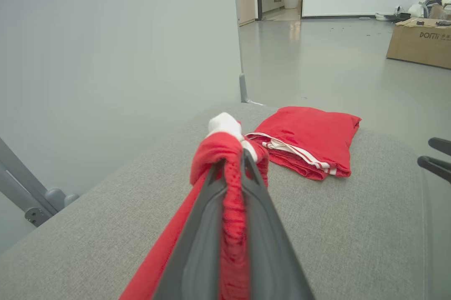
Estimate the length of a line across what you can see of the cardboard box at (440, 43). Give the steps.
Physical span: about 32.5 cm
Edge pixels: (438, 67), (442, 20)
Apparent span = sqrt((442 - 438)^2 + (67 - 20)^2) = 47 px
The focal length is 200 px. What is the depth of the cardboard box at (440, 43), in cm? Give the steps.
Depth = focal length * physical span / apparent span = 200 * 32.5 / 47 = 138.3 cm
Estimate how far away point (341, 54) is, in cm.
190.2
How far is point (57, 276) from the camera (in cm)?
23.5
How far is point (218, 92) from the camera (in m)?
1.041
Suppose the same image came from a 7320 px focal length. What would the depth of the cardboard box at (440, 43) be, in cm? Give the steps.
Depth = focal length * physical span / apparent span = 7320 * 32.5 / 47 = 5061.7 cm
